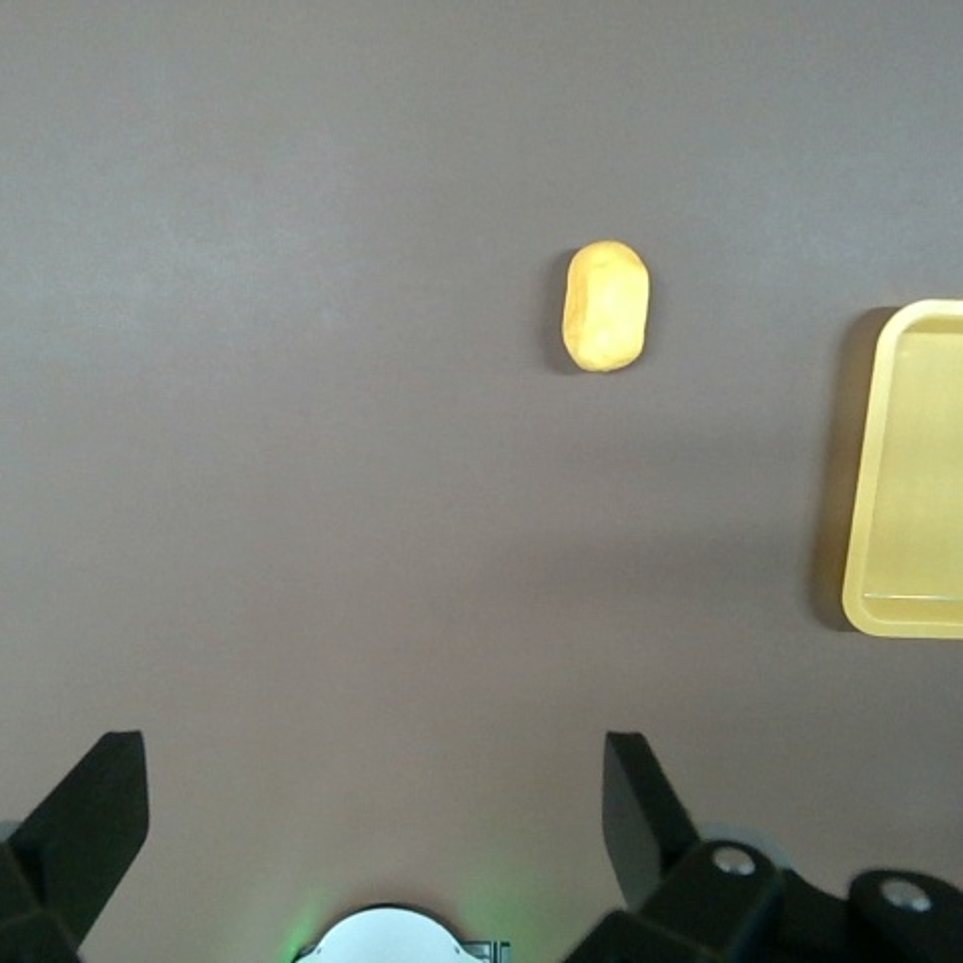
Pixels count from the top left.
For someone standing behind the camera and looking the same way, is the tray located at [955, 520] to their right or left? right
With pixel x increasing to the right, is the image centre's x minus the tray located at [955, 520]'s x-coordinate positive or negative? negative
